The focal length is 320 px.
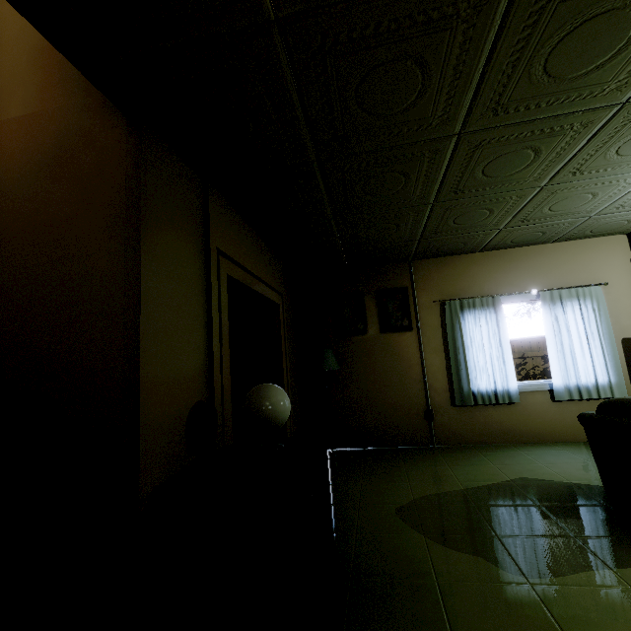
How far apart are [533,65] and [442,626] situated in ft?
9.58

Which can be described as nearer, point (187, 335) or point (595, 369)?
point (187, 335)

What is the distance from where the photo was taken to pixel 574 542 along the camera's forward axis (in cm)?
211

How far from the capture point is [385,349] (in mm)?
4902

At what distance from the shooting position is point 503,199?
3.19 metres

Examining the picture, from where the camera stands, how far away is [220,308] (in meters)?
2.46

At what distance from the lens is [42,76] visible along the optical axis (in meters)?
2.00

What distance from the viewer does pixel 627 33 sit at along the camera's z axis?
1556 mm

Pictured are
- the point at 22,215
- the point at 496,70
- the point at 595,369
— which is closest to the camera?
the point at 496,70

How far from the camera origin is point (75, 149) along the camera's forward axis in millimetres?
1874

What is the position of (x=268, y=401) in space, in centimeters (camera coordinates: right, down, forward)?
(-29, 53, 193)

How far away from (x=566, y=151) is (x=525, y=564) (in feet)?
9.66

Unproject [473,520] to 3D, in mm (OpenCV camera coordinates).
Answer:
(1251, 1617, 2494)

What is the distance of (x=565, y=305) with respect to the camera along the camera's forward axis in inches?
176

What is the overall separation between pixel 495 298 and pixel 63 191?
5021mm

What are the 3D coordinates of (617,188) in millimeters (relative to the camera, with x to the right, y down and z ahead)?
(3017, -1265, 3150)

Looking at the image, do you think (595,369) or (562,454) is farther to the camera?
(595,369)

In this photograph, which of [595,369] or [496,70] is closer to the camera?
[496,70]

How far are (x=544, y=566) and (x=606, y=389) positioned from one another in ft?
11.5

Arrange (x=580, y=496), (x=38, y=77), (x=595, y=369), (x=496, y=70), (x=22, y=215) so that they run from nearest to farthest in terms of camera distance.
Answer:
(x=496, y=70)
(x=22, y=215)
(x=38, y=77)
(x=580, y=496)
(x=595, y=369)

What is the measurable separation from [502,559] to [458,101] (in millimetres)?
2855

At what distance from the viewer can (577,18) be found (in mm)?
1466

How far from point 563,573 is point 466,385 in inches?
113
